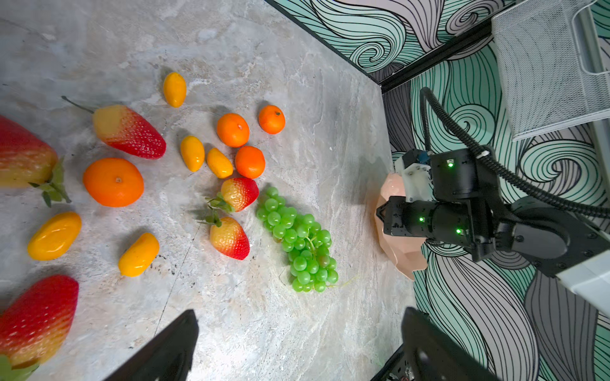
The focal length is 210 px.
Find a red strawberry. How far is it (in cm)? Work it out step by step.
Location: (227, 236)
Opposite edges: (217, 224), (245, 257)
Size in the image = √((245 - 217)² + (257 - 224)²) = 43 px
Physical size ≈ 5.4 cm
Distance from the camera = focal length · physical size / size in the image = 210 · 5.4 / 43 = 26.4 cm
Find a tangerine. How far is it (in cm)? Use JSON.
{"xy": [113, 180], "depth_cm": 18.9}
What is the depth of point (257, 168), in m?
0.296
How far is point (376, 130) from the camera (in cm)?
63.6
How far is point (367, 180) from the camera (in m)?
0.549
